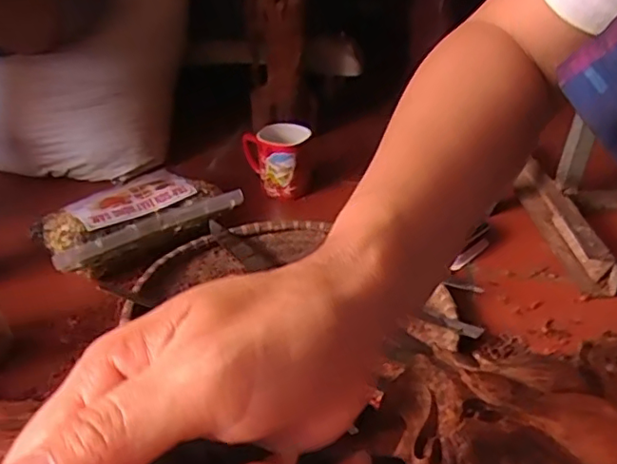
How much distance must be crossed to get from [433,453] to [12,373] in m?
0.459

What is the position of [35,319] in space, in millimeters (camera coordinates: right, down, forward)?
(-289, 93, 623)

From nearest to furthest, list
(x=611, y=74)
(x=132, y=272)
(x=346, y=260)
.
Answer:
(x=346, y=260) → (x=611, y=74) → (x=132, y=272)

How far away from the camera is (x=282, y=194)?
843 mm

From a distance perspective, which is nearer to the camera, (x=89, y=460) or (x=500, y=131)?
(x=89, y=460)

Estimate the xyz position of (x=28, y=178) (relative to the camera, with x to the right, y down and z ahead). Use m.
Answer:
(-0.451, -0.086, 0.946)

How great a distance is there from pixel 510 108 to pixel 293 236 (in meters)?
0.470

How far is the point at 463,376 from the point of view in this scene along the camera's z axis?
0.293 metres

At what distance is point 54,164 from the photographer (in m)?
0.909

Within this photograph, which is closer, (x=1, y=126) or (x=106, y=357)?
(x=106, y=357)

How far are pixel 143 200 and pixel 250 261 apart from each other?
0.520 feet

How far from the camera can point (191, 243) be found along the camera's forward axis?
72.1 cm

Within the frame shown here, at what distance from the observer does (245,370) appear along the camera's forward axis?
0.489 feet

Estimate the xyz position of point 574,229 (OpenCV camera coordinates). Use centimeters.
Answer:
(31.2, -0.3, 69.3)

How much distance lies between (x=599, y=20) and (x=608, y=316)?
0.450m

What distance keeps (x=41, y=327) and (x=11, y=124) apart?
0.438m

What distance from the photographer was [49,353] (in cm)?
59.8

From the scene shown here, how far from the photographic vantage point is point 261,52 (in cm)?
104.1

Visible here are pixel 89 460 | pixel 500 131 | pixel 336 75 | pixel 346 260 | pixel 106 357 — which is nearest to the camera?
pixel 89 460

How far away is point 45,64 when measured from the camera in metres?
0.872

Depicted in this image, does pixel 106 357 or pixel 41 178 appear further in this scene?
pixel 41 178

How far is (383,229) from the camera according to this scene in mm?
204

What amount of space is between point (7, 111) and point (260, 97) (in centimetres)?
38.9
